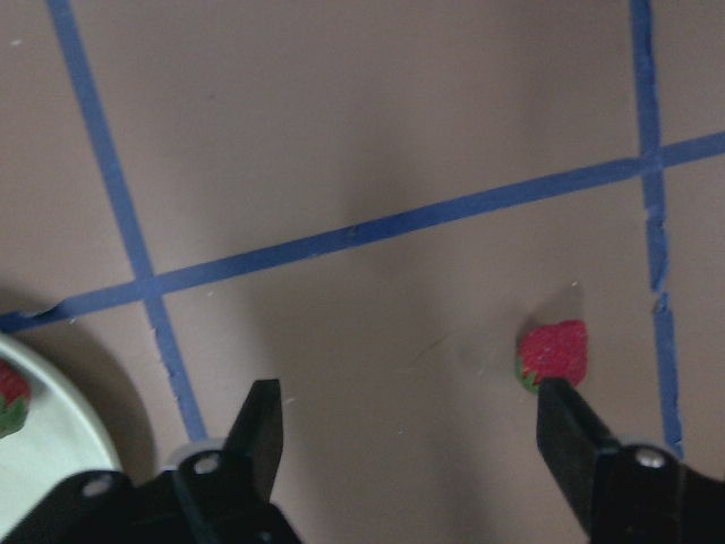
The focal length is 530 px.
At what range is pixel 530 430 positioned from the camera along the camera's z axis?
0.900 feet

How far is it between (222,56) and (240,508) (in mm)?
196

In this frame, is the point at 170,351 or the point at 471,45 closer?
the point at 471,45

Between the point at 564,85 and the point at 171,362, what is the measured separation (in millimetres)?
224

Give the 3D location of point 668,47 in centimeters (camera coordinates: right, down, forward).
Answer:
(12.8, -9.6, 22.7)

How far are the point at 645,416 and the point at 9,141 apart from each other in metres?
0.33

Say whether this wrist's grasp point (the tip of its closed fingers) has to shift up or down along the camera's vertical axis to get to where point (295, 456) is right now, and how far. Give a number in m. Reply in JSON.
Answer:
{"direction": "down", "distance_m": 0.058}

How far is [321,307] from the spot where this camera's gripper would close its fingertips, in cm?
10.5

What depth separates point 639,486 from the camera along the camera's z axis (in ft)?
0.31

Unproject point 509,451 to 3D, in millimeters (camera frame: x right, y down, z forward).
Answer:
(72, 95, 277)

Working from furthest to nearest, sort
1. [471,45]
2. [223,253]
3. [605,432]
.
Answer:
1. [223,253]
2. [471,45]
3. [605,432]

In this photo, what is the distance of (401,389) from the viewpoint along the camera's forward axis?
26.7cm

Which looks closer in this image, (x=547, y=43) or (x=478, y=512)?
(x=547, y=43)

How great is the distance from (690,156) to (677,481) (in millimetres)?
191

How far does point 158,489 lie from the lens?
101 mm

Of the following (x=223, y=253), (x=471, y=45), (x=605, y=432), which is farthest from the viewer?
(x=223, y=253)

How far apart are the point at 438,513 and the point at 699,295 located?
174mm

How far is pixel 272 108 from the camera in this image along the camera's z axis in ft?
0.76

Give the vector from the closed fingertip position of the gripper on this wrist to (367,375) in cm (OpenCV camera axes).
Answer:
(-1.3, 1.4, 10.6)

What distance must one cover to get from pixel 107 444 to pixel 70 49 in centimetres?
17.7

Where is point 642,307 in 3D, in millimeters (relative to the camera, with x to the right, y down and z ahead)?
(132, 18, 258)

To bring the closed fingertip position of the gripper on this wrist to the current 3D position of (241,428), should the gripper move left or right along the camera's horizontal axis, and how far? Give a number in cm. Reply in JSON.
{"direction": "left", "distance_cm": 4.1}

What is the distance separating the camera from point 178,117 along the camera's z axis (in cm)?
23.2

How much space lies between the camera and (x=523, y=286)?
10.02 inches

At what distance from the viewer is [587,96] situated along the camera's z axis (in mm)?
232

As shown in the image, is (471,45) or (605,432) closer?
(605,432)

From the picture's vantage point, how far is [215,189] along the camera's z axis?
0.24m
